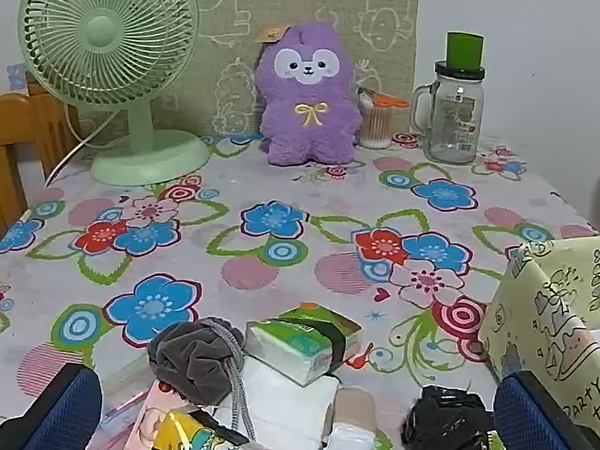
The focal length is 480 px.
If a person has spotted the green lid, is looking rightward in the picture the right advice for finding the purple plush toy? No
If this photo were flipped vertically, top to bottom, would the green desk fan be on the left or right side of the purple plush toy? Left
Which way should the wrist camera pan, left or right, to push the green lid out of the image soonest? Left
